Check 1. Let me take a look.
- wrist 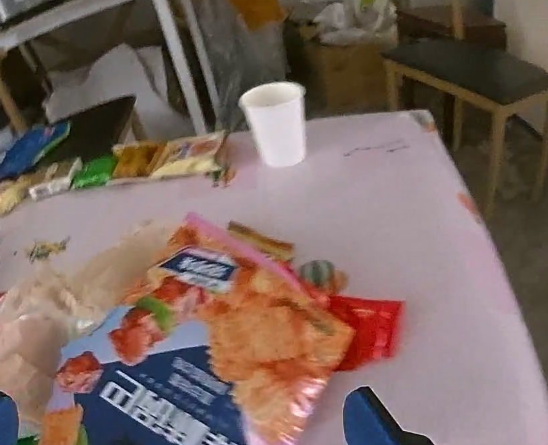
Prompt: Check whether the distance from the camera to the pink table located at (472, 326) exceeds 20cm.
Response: yes

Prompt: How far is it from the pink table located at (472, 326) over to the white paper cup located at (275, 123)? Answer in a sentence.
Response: The straight-line distance between the pink table located at (472, 326) and the white paper cup located at (275, 123) is 29.2cm.

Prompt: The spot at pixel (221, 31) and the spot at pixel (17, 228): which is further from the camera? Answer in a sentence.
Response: Comparing the spot at pixel (221, 31) with the spot at pixel (17, 228), the object at greater depth is the spot at pixel (221, 31).

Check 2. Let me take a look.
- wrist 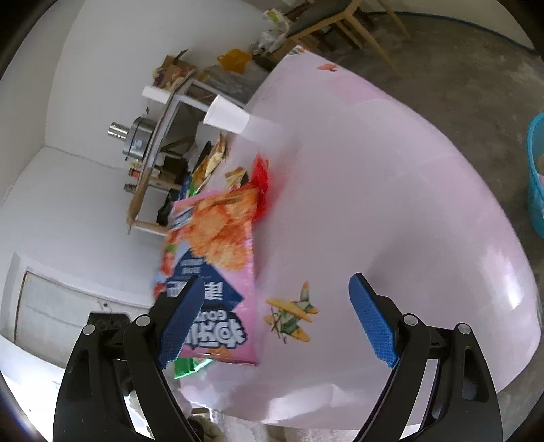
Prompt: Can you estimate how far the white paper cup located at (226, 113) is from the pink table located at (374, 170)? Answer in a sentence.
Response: The vector from the pink table located at (374, 170) to the white paper cup located at (226, 113) has a length of 33.3cm.

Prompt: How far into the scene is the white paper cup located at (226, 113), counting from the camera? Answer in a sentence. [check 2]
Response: The camera's distance to the white paper cup located at (226, 113) comes out to 37.1cm.

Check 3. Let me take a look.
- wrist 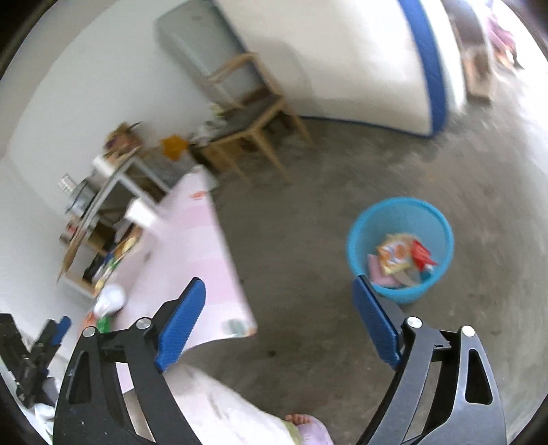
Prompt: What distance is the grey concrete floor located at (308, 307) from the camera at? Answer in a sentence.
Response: The estimated depth of the grey concrete floor located at (308, 307) from the camera is 68.0cm.

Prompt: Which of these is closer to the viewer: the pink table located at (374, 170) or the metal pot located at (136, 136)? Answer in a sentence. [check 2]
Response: Of the pink table located at (374, 170) and the metal pot located at (136, 136), the camera is closer to the pink table.

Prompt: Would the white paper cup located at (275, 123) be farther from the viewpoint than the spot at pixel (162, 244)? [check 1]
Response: yes

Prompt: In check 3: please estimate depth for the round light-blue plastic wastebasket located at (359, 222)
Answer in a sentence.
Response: Measured from the camera, the round light-blue plastic wastebasket located at (359, 222) is 48.3cm away.

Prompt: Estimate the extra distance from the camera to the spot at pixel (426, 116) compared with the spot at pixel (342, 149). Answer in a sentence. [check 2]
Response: Along the depth axis, the spot at pixel (426, 116) lies beyond the spot at pixel (342, 149) by 33.8cm.

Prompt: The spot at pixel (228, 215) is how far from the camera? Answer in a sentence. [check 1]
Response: The spot at pixel (228, 215) has a depth from the camera of 42.6cm.

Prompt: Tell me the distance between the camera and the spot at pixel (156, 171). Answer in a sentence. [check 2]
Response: The camera depth at the spot at pixel (156, 171) is 185.8cm.

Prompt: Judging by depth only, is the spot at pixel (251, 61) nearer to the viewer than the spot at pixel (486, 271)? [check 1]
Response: no

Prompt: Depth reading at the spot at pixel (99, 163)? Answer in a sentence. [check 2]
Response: From the lens, the spot at pixel (99, 163) is about 205.5cm away.

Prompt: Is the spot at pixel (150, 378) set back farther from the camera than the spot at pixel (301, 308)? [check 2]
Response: no

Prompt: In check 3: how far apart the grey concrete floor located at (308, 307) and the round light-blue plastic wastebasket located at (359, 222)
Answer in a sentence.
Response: A string stretched from the grey concrete floor located at (308, 307) to the round light-blue plastic wastebasket located at (359, 222) would measure 36.1cm.

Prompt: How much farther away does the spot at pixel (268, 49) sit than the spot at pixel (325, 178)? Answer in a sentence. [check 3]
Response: Along the optical axis, the spot at pixel (268, 49) is offset behind the spot at pixel (325, 178) by 18.6cm.

